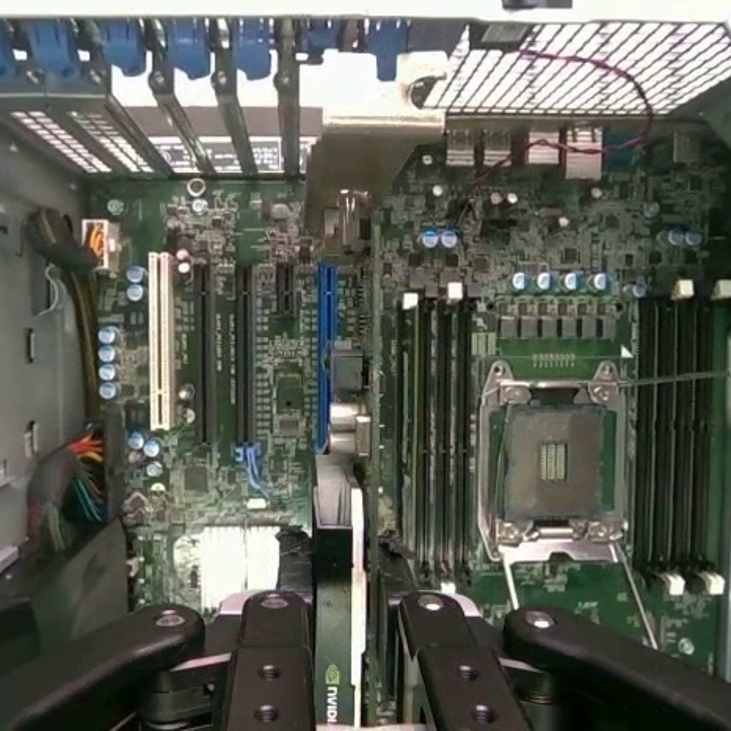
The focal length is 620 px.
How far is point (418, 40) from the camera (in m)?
0.20
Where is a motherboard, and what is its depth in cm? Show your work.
Pixel: (521, 327)
Edges: (124, 426), (723, 402)
Apparent span = √((723 − 124)² + (426 − 402)²) = 599 px
Physical span ≈ 30.7 cm
Depth = focal length × physical span ÷ apparent span = 620 × 30.7 ÷ 599 = 31.8 cm
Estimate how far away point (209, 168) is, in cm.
29.4
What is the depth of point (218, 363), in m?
0.31
